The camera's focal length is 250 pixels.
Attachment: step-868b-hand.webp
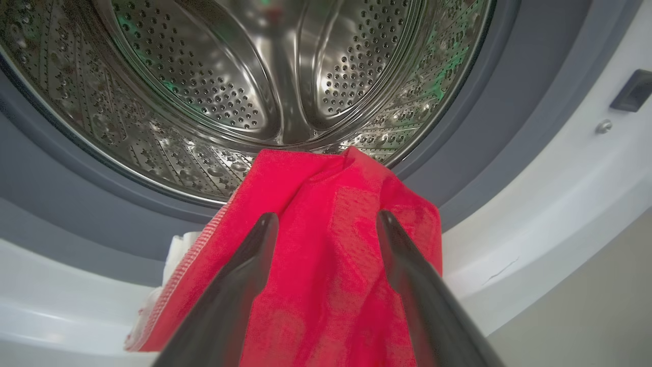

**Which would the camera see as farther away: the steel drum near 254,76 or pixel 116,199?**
steel drum near 254,76

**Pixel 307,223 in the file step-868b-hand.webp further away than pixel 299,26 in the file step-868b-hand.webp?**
No

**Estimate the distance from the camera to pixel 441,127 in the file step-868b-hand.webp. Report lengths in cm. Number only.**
19.4

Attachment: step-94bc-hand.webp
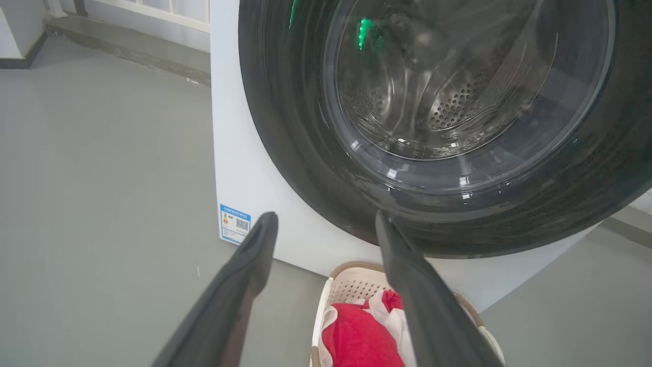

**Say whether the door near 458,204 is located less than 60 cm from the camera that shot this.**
Yes

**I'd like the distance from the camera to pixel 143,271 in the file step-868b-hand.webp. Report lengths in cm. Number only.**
18.9

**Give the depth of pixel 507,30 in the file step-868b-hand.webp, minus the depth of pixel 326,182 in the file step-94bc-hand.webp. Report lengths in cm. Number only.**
-25.5

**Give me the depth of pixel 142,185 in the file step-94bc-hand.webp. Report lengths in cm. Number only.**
68.8

